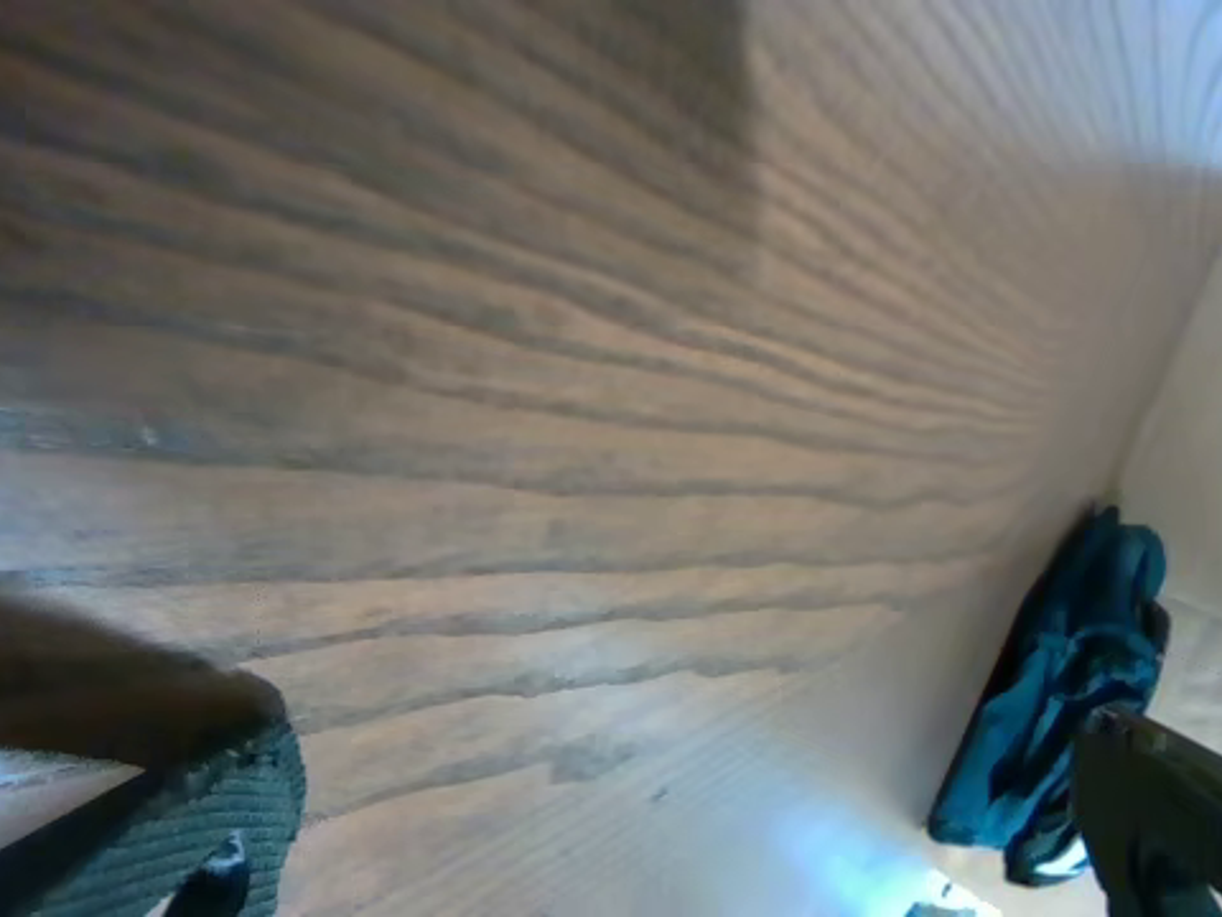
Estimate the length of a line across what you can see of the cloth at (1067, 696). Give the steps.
Actual span ≈ 30.5 cm
Edge pixels: (1004, 849), (1138, 527)
Span in pixels = sqrt((1138 - 1004)^2 + (849 - 527)^2) = 349 px
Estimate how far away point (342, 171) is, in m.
0.077
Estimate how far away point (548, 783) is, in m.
0.153
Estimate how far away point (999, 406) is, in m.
0.320
